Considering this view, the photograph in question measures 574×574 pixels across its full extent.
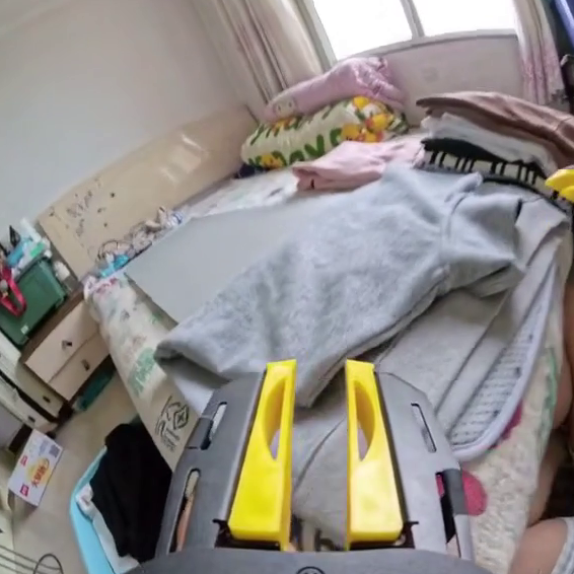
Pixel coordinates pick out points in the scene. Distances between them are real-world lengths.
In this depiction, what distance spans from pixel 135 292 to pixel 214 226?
1.972ft

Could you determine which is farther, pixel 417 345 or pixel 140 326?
pixel 140 326

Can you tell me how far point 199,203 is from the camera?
3.275 metres

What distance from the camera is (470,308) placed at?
1.214 ft

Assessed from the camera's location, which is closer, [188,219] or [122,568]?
[122,568]

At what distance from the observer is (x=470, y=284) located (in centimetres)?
39.1

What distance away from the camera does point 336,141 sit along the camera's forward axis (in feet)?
7.763

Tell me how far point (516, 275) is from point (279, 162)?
2900 mm

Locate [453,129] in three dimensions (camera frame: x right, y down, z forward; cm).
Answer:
(61.5, -65.6, 92.8)

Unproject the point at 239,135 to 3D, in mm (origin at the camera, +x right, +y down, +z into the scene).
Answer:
(-729, -2297, 4053)

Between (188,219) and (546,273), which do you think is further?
(188,219)

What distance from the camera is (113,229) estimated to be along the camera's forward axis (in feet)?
10.129

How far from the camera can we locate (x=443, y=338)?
0.345 m

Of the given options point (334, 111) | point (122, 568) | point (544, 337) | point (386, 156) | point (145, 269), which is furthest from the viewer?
point (334, 111)

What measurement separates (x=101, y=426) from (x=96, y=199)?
2.531 meters

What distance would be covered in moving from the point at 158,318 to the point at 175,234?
142.9cm

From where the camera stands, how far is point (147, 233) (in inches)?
107.83

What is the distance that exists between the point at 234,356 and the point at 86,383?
2785 mm

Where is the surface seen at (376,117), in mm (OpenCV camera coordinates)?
(757, -1594, 2340)

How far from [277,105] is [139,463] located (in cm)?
343.7

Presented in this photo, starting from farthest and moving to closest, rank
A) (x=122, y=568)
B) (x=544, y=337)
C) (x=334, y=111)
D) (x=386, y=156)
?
1. (x=334, y=111)
2. (x=386, y=156)
3. (x=122, y=568)
4. (x=544, y=337)

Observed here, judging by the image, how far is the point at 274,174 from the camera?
8.688 feet

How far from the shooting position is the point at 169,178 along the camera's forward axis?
350.1 cm
